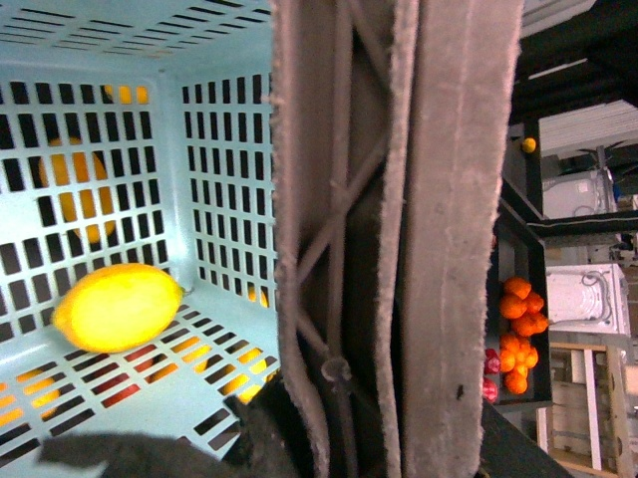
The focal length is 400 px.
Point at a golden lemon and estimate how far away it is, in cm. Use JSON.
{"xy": [118, 307], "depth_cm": 28.4}
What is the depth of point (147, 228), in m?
0.341
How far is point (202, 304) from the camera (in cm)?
35.5
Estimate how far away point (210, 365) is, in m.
0.287
